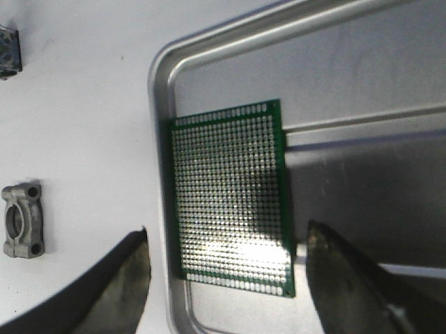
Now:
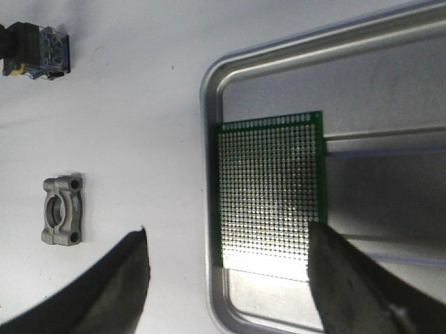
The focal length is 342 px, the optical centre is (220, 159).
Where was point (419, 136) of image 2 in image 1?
[388, 123]
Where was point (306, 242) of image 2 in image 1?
[269, 249]
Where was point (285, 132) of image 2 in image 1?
[241, 126]
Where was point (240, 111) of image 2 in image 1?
[194, 104]
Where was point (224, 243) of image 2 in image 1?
[183, 252]
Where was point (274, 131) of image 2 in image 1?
[230, 124]
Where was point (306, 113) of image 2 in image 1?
[263, 102]
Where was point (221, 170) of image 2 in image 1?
[177, 172]
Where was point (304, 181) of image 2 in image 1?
[263, 180]
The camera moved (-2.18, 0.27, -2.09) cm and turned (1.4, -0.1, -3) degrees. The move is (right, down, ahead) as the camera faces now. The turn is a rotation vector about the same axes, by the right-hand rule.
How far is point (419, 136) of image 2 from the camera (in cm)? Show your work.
Same point in image 1: (388, 123)
Lens distortion: small
With the camera's turn undone = (388, 123) rotated by (-1.4, 0.1, 3) degrees = (390, 140)
Disparity in x = 390 - 419 = -29 px
Pixels from centre = 390 - 220 = 170 px
Depth = (focal length · move right - pixels from centre · move ahead) / disparity = (342 · (-2.18) - 170 · (-2.09)) / (-29) = (-745.56 - (-355.3)) / (-29) = -390.26 / (-29) = 13.5 cm
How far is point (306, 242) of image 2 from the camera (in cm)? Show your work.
Same point in image 1: (269, 249)
Lens distortion: small
With the camera's turn undone = (269, 249) rotated by (-1.4, 0.1, 3) degrees = (265, 260)
Disparity in x = 265 - 306 = -41 px
Pixels from centre = 265 - 220 = 45 px
Depth = (focal length · move right - pixels from centre · move ahead) / disparity = (342 · (-2.18) - 45 · (-2.09)) / (-41) = (-745.56 - (-94.05)) / (-41) = -651.51 / (-41) = 15.9 cm
